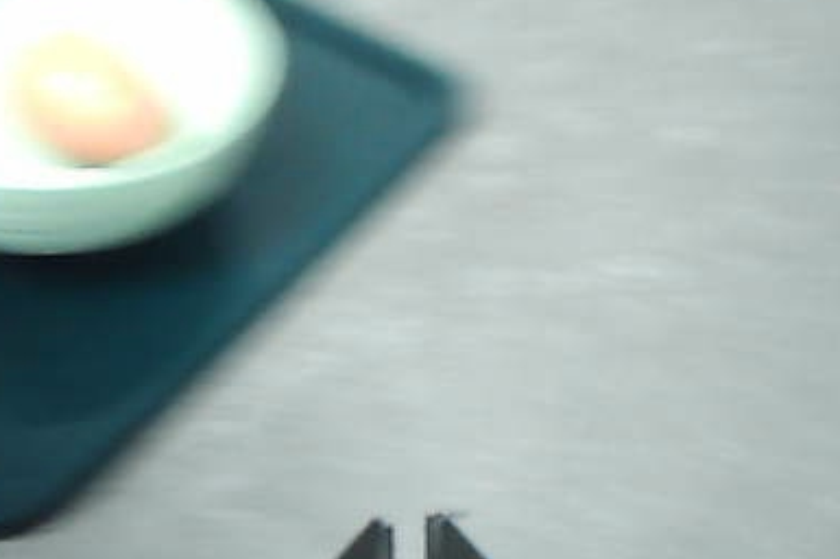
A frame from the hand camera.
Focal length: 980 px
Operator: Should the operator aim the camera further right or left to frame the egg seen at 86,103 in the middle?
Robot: left
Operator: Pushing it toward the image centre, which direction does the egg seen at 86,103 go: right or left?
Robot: right
